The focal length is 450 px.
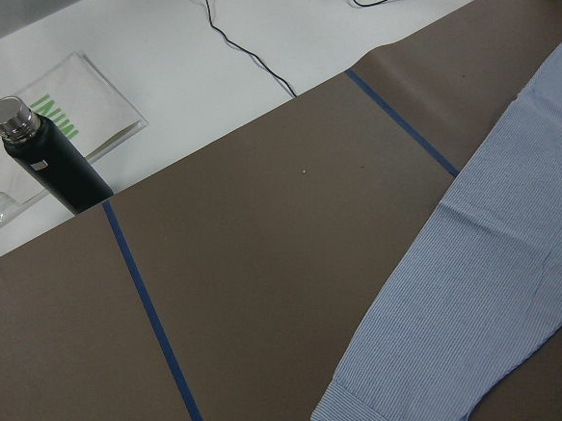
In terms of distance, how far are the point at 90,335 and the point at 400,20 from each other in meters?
0.769

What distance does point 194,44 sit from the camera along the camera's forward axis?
927 millimetres

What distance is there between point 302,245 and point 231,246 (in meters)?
0.087

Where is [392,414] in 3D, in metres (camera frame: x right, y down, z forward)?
(0.107, 0.196, 0.428)

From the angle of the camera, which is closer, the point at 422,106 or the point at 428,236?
the point at 428,236

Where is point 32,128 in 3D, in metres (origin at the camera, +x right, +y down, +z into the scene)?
(-0.315, -0.104, 0.568)

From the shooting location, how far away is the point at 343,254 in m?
0.523

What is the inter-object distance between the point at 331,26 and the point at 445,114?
38.9cm

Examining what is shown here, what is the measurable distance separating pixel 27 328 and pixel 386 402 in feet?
1.377

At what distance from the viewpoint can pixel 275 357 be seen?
1.557 feet

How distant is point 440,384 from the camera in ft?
1.430

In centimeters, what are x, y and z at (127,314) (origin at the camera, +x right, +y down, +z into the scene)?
(-18.0, 12.2, 52.5)

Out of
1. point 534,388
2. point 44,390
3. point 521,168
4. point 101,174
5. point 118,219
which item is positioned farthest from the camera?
point 101,174

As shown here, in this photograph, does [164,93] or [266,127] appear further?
[164,93]

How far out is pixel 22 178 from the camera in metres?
0.793

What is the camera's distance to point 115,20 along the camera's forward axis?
101.0 centimetres

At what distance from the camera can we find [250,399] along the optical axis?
457 millimetres

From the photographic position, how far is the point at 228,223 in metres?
0.569

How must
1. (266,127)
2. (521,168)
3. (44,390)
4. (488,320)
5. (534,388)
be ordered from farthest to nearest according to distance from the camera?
1. (266,127)
2. (521,168)
3. (44,390)
4. (488,320)
5. (534,388)

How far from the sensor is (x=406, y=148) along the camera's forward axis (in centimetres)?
58.6

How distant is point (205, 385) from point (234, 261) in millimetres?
143

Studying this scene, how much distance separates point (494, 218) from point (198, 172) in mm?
378

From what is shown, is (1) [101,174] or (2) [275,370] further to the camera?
(1) [101,174]
